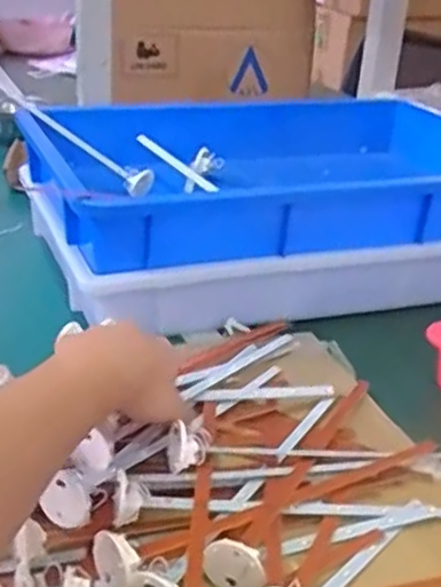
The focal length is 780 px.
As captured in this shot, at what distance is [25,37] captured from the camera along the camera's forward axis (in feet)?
8.195

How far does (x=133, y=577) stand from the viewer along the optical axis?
435 millimetres

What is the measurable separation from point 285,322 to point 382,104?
521 mm

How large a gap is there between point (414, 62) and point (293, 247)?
1426 millimetres

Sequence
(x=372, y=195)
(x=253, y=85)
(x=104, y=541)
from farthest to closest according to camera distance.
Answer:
1. (x=253, y=85)
2. (x=372, y=195)
3. (x=104, y=541)

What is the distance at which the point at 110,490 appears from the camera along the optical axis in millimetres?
517

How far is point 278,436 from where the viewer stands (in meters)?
0.619

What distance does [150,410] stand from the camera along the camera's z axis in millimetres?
525

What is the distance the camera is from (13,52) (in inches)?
97.73

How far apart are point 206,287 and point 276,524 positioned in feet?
0.978

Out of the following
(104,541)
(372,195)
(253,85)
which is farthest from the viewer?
(253,85)

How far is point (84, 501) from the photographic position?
19.19 inches

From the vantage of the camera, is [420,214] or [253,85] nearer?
[420,214]

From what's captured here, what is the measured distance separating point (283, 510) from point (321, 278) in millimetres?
325

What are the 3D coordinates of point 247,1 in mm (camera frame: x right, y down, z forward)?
(44, -496, 1391)

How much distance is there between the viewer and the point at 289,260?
0.774m

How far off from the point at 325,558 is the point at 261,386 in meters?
0.210

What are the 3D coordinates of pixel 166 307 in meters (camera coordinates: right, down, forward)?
(-0.053, 0.014, 0.755)

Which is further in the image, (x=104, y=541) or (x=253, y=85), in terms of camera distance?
(x=253, y=85)

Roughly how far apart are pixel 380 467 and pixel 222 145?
610 millimetres

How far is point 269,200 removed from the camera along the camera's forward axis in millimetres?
736

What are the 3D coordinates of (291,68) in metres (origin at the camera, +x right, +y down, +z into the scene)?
(0.125, -0.403, 1.458)
